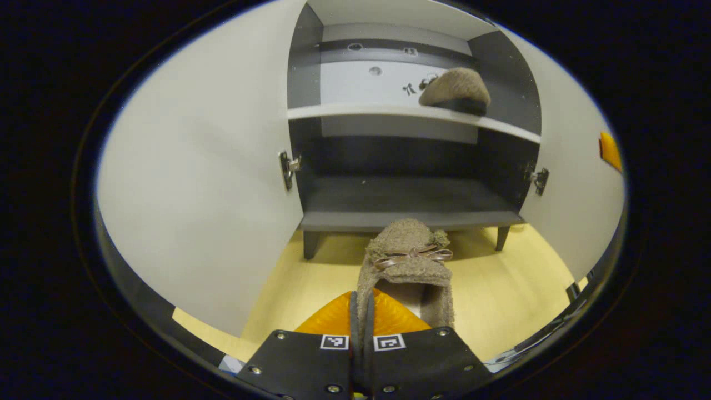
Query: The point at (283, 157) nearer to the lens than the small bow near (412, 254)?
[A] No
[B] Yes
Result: A
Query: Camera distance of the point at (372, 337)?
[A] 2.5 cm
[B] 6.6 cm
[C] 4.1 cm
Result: B
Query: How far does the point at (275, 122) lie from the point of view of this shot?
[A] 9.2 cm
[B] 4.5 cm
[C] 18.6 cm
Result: C
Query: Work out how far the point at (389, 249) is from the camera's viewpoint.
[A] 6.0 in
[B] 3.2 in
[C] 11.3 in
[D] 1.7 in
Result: A
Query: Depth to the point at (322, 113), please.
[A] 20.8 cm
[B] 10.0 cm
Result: A
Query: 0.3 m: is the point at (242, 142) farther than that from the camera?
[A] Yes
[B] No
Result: B
